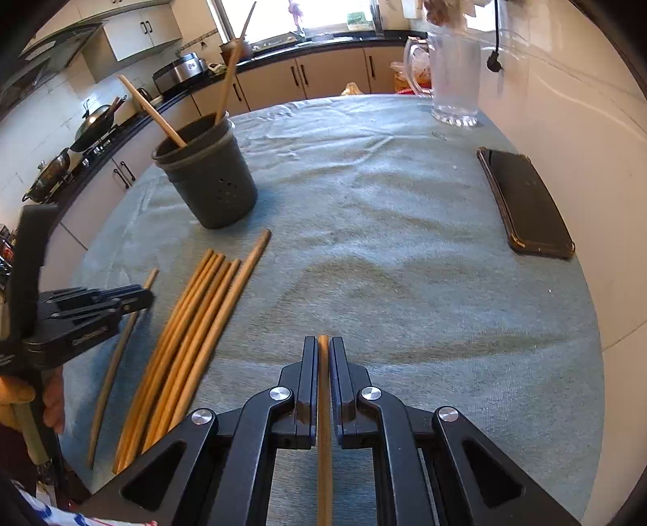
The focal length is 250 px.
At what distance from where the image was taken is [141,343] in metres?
0.178

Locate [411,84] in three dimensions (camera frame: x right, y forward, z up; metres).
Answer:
(0.145, 0.315, 0.297)

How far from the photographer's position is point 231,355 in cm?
16.0

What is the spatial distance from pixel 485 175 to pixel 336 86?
49.94 inches

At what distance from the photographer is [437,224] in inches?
7.70

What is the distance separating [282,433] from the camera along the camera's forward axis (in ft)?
0.194

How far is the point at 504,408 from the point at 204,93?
181.0 centimetres

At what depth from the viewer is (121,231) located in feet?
1.003

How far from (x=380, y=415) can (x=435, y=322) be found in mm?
102

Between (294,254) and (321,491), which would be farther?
(294,254)

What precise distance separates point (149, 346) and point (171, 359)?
3.8 centimetres

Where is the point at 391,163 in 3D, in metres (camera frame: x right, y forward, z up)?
(0.076, 0.256, 0.111)

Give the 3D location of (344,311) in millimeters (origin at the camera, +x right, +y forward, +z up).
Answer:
(14, 166, -32)

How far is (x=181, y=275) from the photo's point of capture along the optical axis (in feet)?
0.711

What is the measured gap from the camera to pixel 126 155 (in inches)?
32.80

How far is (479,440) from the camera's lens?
0.146 ft

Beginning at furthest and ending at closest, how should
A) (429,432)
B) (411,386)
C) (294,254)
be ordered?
(294,254), (411,386), (429,432)

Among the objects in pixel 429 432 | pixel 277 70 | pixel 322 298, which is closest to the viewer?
pixel 429 432

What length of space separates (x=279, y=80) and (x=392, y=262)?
4.708 ft

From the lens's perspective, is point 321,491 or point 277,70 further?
point 277,70

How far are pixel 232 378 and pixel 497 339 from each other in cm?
18.1

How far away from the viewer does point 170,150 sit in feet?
0.651

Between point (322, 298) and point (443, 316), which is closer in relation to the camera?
point (443, 316)
